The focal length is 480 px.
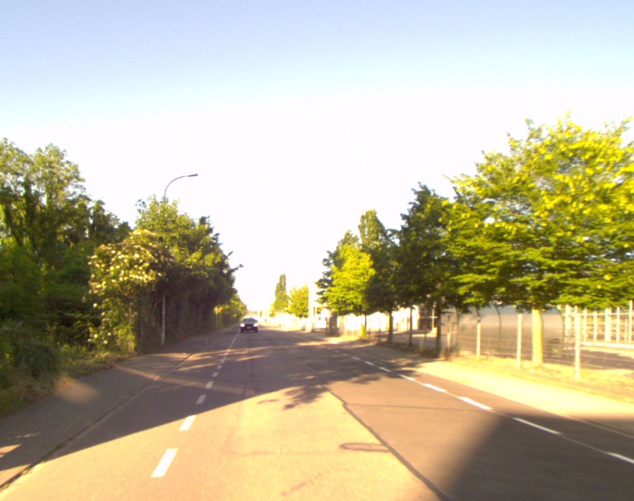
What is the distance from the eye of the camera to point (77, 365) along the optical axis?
12.9 metres

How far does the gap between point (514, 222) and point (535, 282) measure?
1.74m

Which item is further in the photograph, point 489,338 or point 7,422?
point 489,338

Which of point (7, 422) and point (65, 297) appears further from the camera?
point (65, 297)

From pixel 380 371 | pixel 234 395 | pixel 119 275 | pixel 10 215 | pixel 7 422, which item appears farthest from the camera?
pixel 10 215

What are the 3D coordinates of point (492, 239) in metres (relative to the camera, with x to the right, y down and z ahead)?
(4.99, -0.21, 15.12)

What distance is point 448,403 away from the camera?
384 inches

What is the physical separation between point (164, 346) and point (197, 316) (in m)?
15.4

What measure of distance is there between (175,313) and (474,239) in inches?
682

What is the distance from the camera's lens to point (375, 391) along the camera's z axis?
10.6 meters

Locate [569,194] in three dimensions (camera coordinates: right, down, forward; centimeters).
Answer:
(633, -131, 1377)

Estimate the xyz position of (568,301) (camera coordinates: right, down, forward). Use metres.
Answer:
(6.60, 1.46, 13.94)

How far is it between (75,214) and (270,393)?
60.2m

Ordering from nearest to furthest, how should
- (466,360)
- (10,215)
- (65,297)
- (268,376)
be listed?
(268,376) < (466,360) < (65,297) < (10,215)

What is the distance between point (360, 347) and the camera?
27.1 m

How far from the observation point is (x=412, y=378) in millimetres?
13937

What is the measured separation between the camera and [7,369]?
7.51m

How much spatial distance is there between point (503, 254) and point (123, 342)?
13.1 m

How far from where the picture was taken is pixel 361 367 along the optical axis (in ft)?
52.5

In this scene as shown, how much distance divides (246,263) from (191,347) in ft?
49.3

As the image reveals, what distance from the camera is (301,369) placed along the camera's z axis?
1453 cm

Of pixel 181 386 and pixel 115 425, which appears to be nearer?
pixel 115 425

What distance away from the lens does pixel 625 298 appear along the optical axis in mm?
13621
